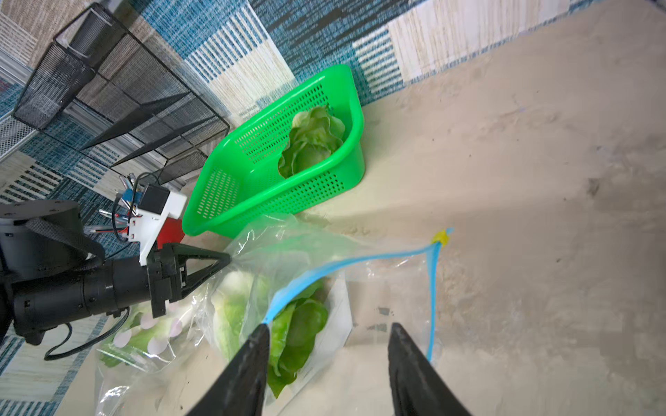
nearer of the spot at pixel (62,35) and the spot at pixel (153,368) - the spot at pixel (153,368)
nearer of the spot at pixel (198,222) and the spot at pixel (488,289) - the spot at pixel (488,289)
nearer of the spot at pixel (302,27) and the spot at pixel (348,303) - the spot at pixel (348,303)
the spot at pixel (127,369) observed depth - 33.4 centimeters
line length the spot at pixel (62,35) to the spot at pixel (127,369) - 67.4 centimeters
